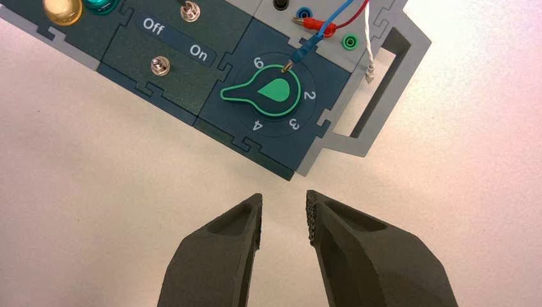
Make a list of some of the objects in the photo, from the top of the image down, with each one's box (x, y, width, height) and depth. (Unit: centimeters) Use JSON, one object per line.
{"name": "gray electronic task board", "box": [0, 0, 430, 180], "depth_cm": 23.8}
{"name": "white cable", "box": [364, 1, 11, 83], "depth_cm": 23.5}

